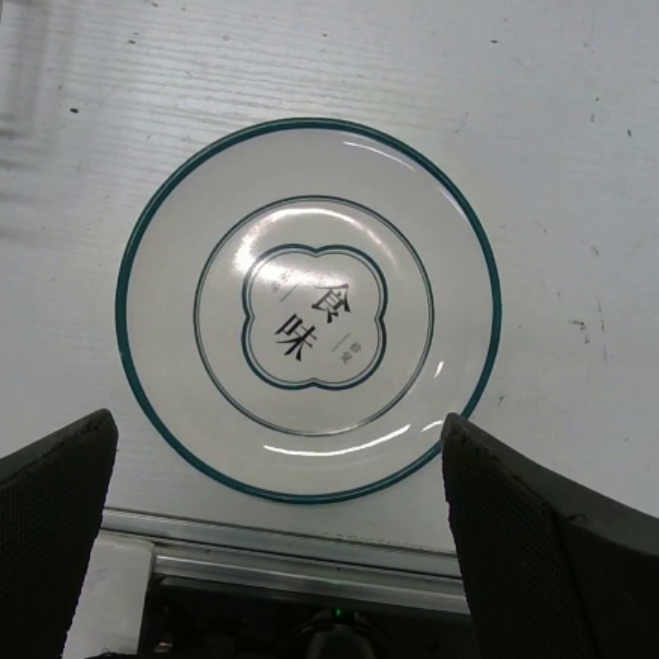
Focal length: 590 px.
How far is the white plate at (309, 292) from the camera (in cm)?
28.4
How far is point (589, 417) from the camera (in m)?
0.301
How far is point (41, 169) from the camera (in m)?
0.280
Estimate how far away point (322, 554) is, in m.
0.304
